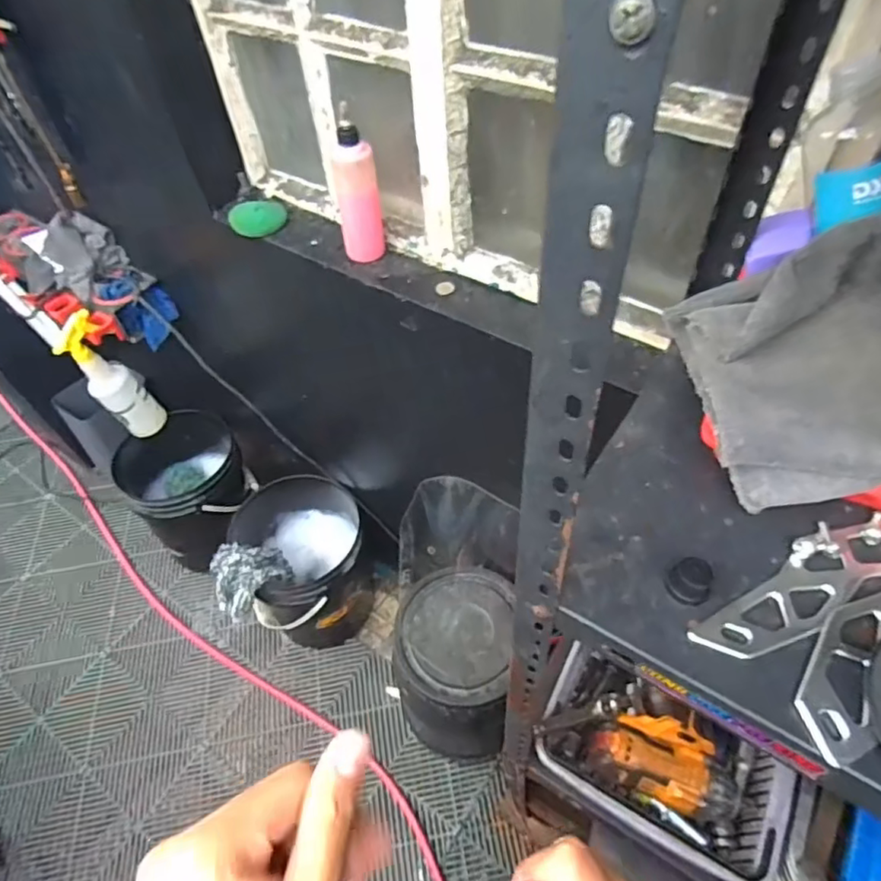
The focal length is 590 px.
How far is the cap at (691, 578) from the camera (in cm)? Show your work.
Edges: (664, 580), (713, 580)
Real size: about 2.9 cm
Size in pixels = 713 - 664 = 49 px
Distance from the camera = focal length * real size / size in pixels = 590 * 2.9 / 49 = 34.9 cm
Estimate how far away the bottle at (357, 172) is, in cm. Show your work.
Edges: (342, 101), (369, 263)
Real size: about 20.8 cm
Size in pixels = sqrt((369 - 342)^2 + (263 - 101)^2) = 164 px
Distance from the camera = focal length * real size / size in pixels = 590 * 20.8 / 164 = 74.8 cm
